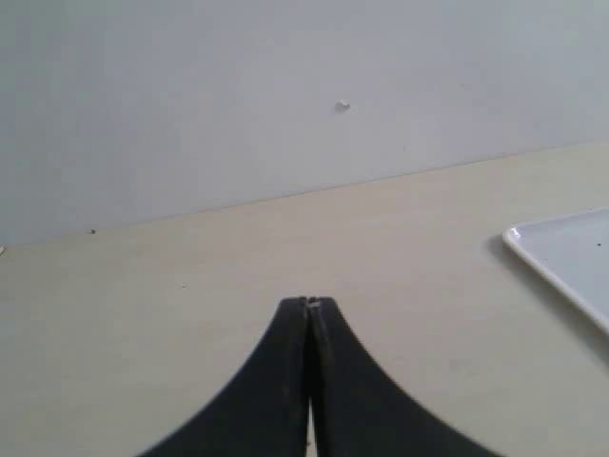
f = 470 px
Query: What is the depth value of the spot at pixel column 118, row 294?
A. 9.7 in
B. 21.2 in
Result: B. 21.2 in
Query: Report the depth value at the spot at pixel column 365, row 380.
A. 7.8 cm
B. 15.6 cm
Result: A. 7.8 cm
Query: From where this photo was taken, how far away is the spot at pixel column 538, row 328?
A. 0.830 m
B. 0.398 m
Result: B. 0.398 m
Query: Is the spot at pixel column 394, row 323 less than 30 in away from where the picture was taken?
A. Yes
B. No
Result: A. Yes
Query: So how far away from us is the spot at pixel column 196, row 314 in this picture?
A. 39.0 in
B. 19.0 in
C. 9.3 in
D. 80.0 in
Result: B. 19.0 in
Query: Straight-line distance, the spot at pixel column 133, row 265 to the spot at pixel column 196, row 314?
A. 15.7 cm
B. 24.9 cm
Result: A. 15.7 cm
